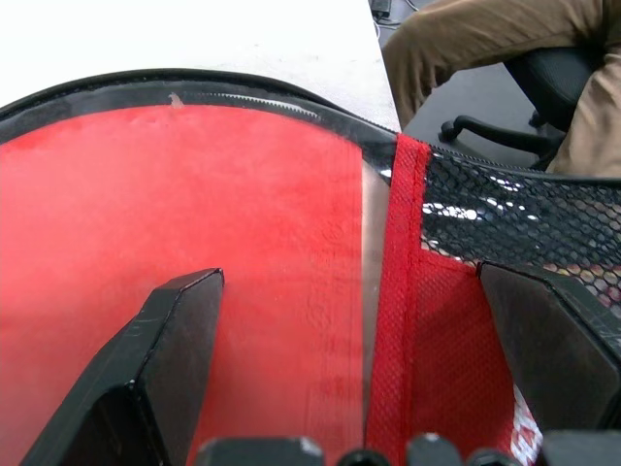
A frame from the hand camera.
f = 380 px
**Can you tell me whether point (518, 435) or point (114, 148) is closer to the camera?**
Point (518, 435).

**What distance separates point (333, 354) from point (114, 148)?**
About 9.9 cm.

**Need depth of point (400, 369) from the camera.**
About 10.0 cm.

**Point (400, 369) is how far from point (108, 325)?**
About 7.8 cm.

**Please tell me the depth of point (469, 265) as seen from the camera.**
About 10.9 cm.

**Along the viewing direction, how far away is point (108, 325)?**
About 10.3 cm.

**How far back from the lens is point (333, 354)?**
About 10.4 cm.

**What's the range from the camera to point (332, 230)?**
About 11.5 cm.

